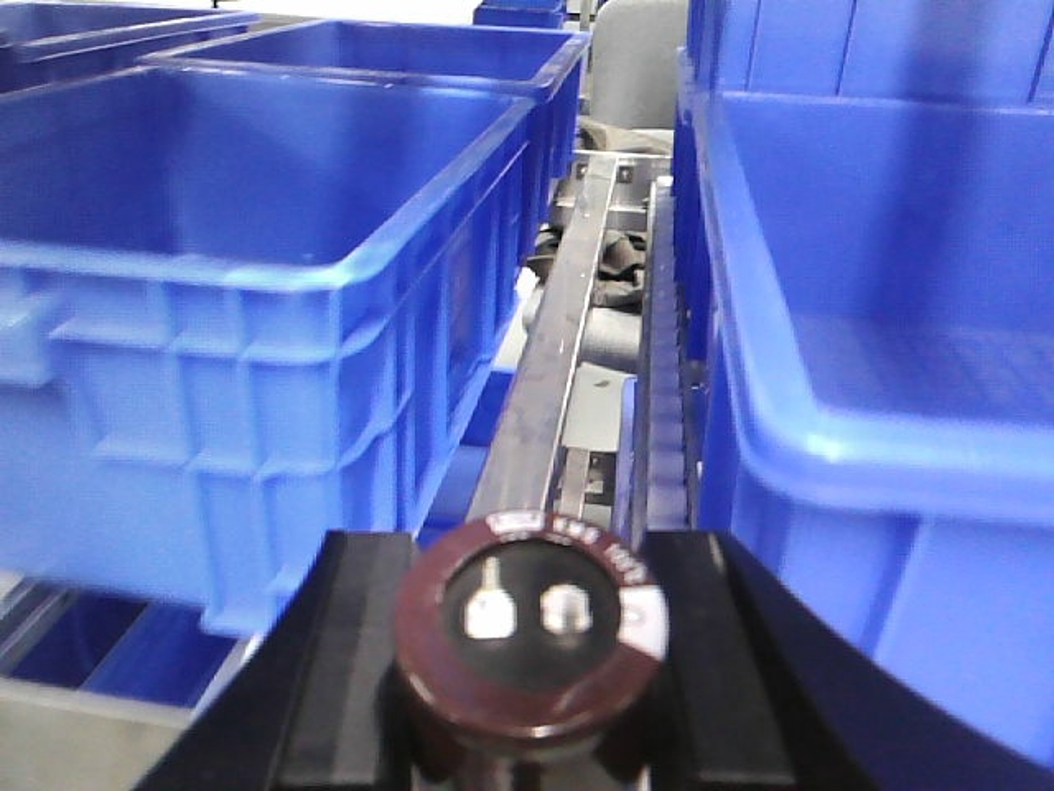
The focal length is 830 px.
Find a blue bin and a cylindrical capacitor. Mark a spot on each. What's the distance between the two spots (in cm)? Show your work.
Blue bin: at (224, 231), depth ≈ 69.6 cm
Cylindrical capacitor: at (532, 627), depth ≈ 8.5 cm
Gap in the image plane ≈ 28.9 cm
Depth gap = 69.6 - 8.5 = 61.1 cm
Total distance = √(gap in the image plane² + depth gap²) = √(28.9² + 61.1²) = 67.6 cm
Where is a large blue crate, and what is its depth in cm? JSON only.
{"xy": [880, 462], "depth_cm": 19.4}
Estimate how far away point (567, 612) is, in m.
0.09
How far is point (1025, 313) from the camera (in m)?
0.62
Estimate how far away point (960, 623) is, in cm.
22.9
